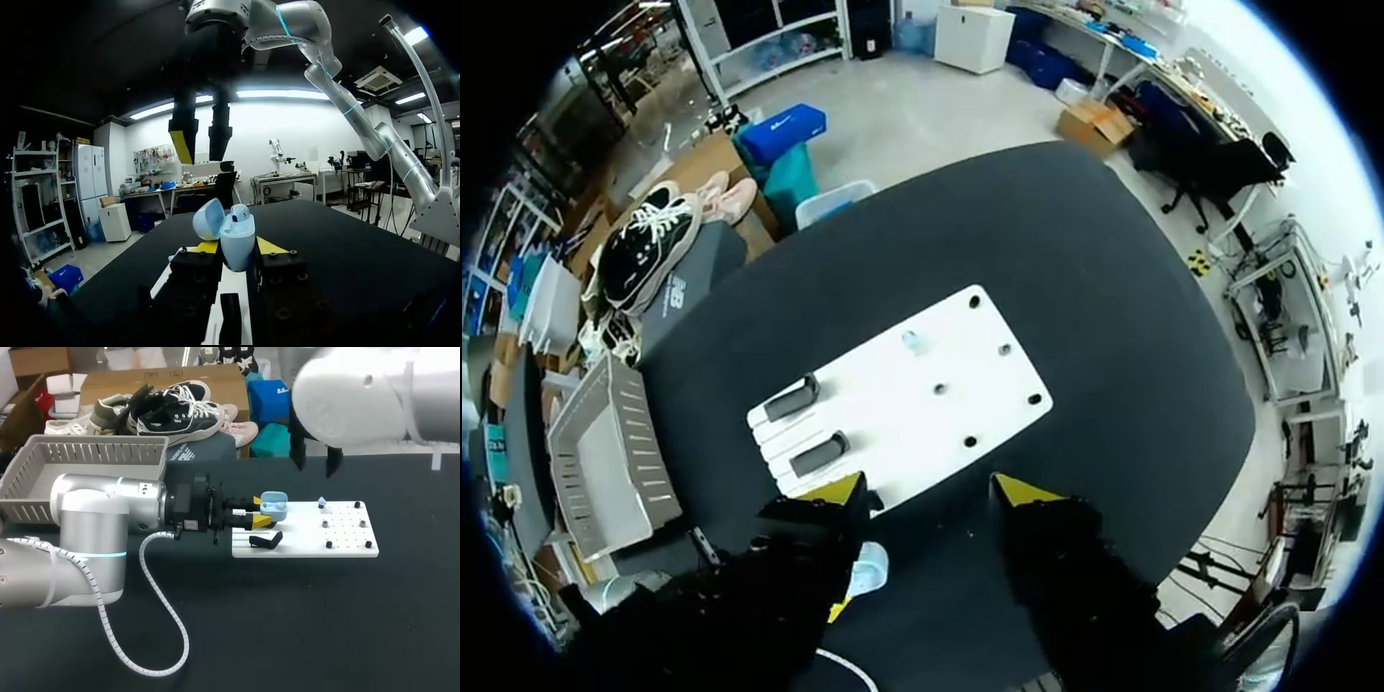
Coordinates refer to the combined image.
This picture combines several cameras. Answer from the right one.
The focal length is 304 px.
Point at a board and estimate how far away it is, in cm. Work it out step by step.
Position in the image: (923, 398)
Edges: (860, 346), (938, 481)
Size in pixels = sqrt((938 - 860)**2 + (481 - 346)**2) = 156 px
Actual size ~ 16.0 cm
Distance = focal length * actual size / size in pixels = 304 * 16.0 / 156 = 31.2 cm
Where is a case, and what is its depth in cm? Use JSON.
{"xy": [871, 565], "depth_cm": 14.4}
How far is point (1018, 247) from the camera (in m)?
0.351
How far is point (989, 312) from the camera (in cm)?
32.3
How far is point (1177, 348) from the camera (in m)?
0.335
